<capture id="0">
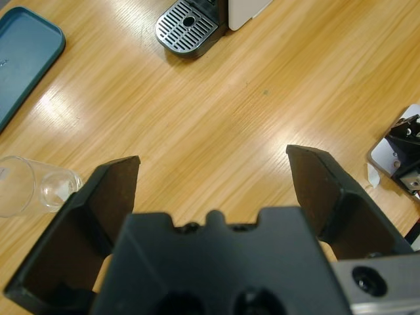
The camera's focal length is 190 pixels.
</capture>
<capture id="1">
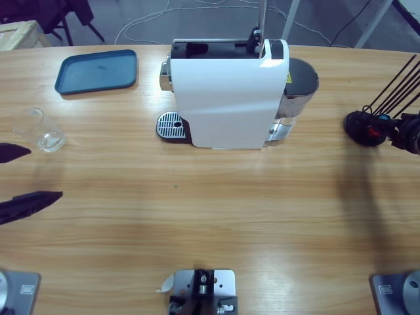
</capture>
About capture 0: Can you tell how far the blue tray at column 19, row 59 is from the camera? 13.2 in
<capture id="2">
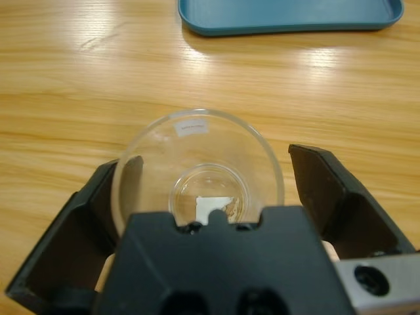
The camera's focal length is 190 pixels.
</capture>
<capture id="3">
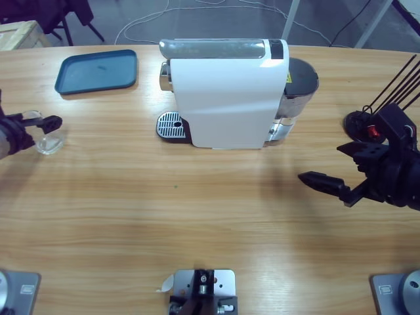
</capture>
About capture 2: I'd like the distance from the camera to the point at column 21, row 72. 8.0 in
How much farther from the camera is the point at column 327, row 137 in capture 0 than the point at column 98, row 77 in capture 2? 3.4 in
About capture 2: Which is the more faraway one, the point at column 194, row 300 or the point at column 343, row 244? the point at column 343, row 244
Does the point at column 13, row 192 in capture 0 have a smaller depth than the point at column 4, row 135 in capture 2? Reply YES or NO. NO
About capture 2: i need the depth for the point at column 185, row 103 7.3 in
